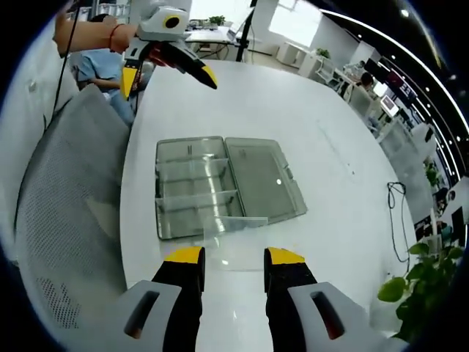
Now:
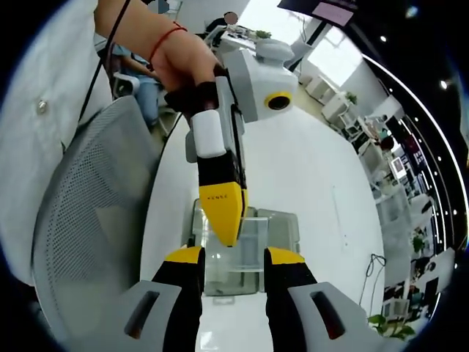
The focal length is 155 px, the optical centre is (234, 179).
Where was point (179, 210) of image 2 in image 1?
[151, 164]
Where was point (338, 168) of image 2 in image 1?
[320, 106]
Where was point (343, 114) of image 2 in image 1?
[320, 70]
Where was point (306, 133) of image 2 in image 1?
[275, 82]
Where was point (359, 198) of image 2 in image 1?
[353, 131]
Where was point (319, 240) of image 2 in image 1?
[317, 169]
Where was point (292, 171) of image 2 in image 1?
[264, 111]
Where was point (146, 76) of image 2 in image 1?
[115, 89]
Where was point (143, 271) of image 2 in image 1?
[123, 232]
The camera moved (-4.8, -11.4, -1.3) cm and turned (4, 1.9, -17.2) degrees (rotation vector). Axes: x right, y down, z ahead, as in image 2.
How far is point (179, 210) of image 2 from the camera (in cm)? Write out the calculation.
In image 1: (151, 164)
Lens distortion: too large to triangulate
Depth by eye: about 27.2 cm
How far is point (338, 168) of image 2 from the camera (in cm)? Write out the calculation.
In image 1: (320, 106)
Lens distortion: too large to triangulate
Depth by eye: about 62.6 cm
